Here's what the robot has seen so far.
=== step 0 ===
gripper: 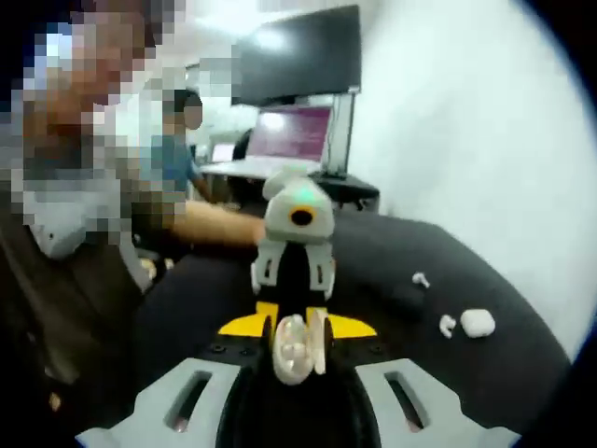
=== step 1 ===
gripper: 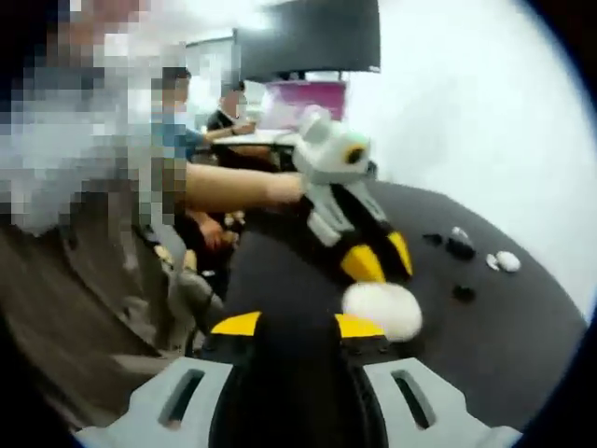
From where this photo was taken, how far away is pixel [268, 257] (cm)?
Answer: ~21.3 cm
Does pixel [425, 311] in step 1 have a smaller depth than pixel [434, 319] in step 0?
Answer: yep
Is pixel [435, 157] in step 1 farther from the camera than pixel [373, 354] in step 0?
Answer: yep
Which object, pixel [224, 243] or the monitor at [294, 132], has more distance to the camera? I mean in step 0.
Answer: the monitor at [294, 132]
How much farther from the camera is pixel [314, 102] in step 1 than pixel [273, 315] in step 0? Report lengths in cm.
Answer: 45.7 cm
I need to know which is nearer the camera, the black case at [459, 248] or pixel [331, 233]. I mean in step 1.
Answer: pixel [331, 233]
